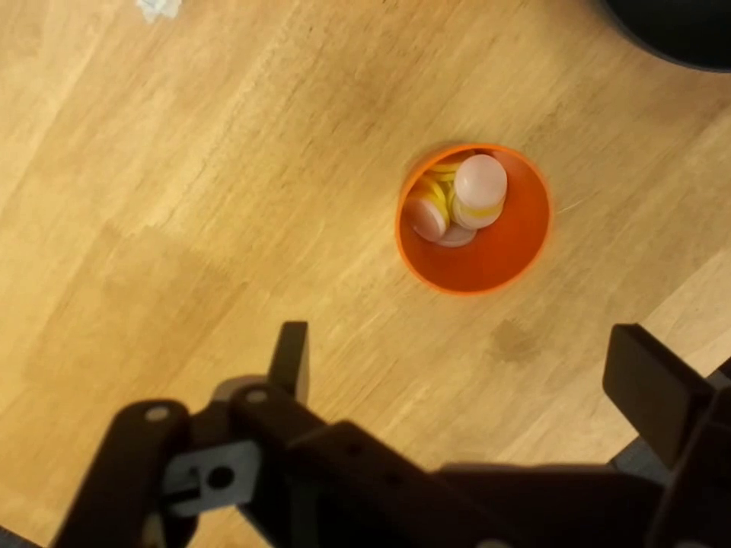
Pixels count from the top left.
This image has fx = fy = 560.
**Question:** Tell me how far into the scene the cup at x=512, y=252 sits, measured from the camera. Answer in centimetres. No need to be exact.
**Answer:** 30

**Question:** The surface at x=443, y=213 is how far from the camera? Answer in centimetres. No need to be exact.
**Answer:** 31

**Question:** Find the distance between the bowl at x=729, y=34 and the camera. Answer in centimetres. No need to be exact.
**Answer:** 30

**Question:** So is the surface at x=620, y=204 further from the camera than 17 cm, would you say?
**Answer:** Yes

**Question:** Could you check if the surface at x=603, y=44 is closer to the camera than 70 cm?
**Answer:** Yes

